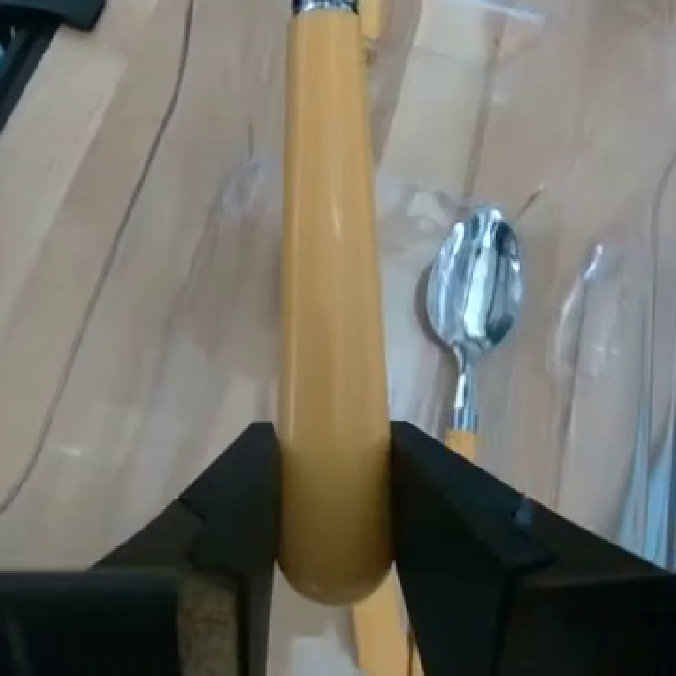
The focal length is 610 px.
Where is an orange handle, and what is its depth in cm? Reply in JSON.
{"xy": [333, 414], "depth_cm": 9.6}
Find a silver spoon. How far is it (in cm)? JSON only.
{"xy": [476, 278], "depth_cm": 25.7}
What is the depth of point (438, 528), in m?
0.08
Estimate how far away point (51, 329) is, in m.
0.26
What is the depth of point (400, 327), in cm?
26.8
